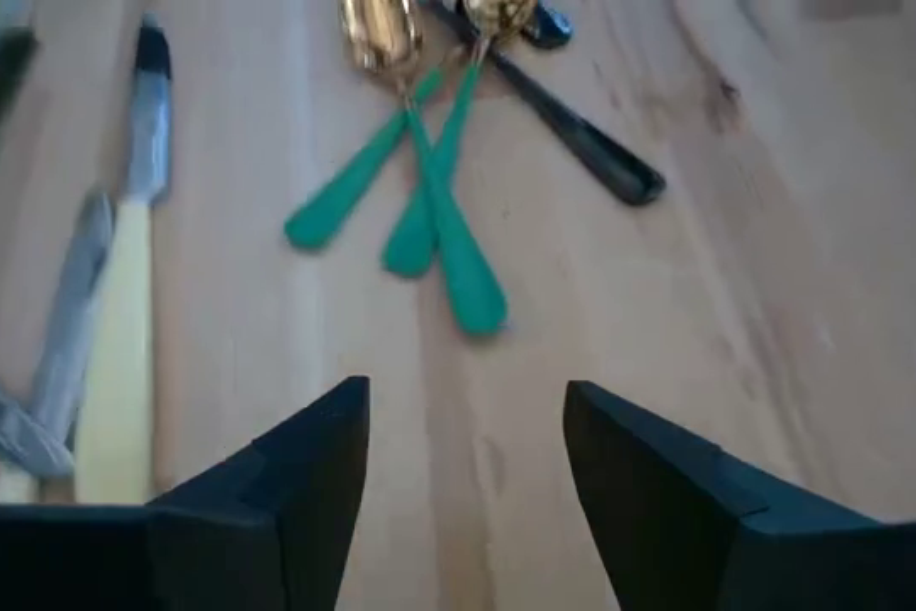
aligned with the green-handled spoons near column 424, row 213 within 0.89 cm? no
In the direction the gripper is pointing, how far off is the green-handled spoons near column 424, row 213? 11.4 cm
